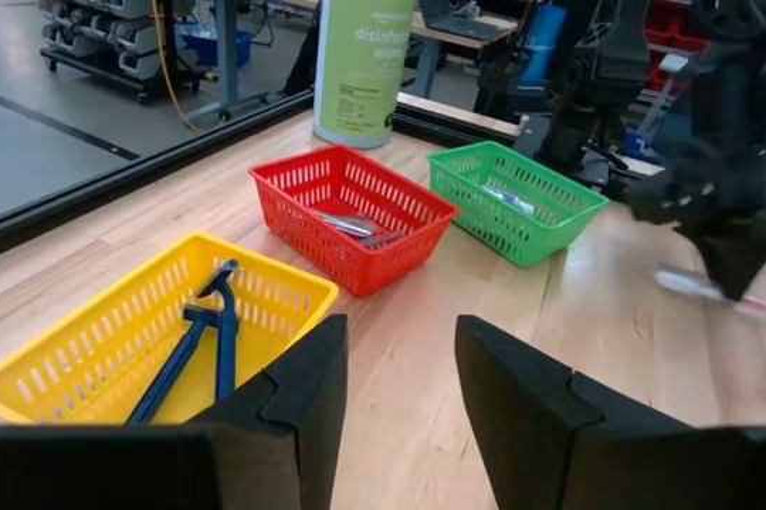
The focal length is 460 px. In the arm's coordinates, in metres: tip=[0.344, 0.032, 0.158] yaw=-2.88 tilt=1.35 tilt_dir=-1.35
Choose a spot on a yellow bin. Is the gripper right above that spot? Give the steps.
Yellow bin: at (73, 380)
Where the gripper would land: below the image
Error right in the image ≈ -0.143 m
Error up in the image ≈ 0.087 m
Image right, in the arm's axes = (cos(yaw), sin(yaw)) = (cos(-2.88), sin(-2.88)) = (-0.966, -0.259)
Image up, in the arm's axes = (-sin(yaw), cos(yaw)) = (0.259, -0.966)
Move = error right × image right + error up × image up = -0.143 × (-0.966, -0.259) + 0.087 × (0.259, -0.966) = (0.161, -0.047) m
New position = tip + move = (0.344, 0.032) + (0.161, -0.047) = (0.505, -0.015) m
Length of the move = √(0.161² + (-0.047)²) = 0.168 m
Lined up (within 0.02 m)? 0.168 ≥ 0.02, so no
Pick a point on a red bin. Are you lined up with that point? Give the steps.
Red bin: at (328, 182)
Where the gripper would land: below the image
Error right in the image ≈ -0.026 m
Error up in the image ≈ 0.350 m
Image right, in the arm's axes = (cos(yaw), sin(yaw)) = (cos(-2.88), sin(-2.88)) = (-0.966, -0.259)
Image up, in the arm's axes = (-sin(yaw), cos(yaw)) = (0.259, -0.966)
Move = error right × image right + error up × image up = -0.026 × (-0.966, -0.259) + 0.350 × (0.259, -0.966) = (0.116, -0.331) m
New position = tip + move = (0.344, 0.032) + (0.116, -0.331) = (0.460, -0.299) m
Length of the move = √(0.116² + (-0.331)²) = 0.351 m
Lined up (within 0.02 m)? 0.351 ≥ 0.02, so no
